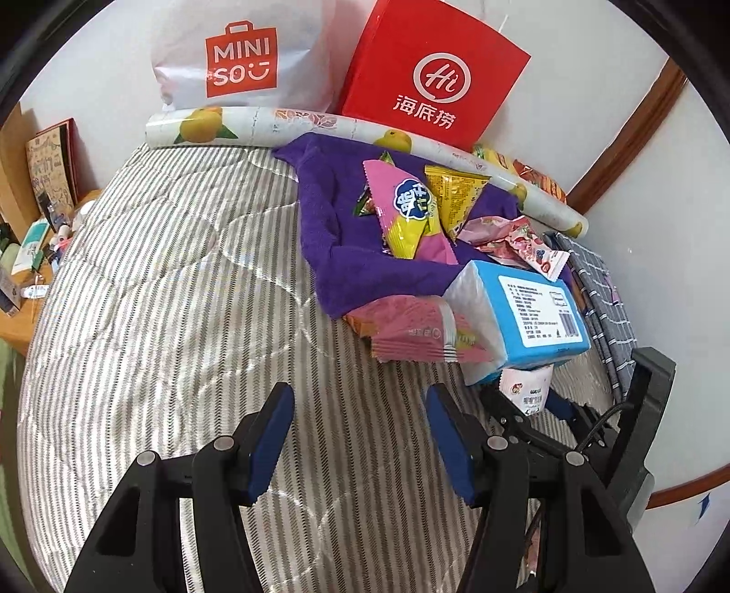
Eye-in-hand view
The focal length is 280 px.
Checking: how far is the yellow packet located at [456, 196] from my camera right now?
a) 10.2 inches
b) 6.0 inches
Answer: a) 10.2 inches
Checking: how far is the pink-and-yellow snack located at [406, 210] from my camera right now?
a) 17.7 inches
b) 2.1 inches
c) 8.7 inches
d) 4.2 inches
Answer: c) 8.7 inches
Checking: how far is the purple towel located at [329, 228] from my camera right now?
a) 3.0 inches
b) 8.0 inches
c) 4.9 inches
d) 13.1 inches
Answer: b) 8.0 inches
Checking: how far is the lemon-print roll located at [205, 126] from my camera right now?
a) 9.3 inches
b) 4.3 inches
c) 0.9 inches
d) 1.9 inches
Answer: a) 9.3 inches
